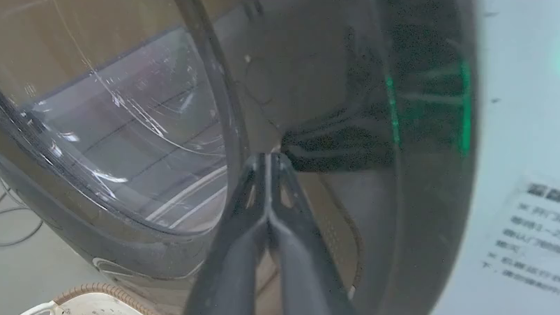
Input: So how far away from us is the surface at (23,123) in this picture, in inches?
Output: About 13 inches from the camera.
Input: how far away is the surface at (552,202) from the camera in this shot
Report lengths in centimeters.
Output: Depth: 10 centimeters.
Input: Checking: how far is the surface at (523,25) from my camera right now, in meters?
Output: About 0.08 meters from the camera.
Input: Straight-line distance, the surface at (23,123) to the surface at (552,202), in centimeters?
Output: I get 41 centimeters.
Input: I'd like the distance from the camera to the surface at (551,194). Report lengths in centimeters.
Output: The camera is 10 centimeters from the surface at (551,194).
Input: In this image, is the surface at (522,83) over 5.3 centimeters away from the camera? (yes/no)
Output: yes
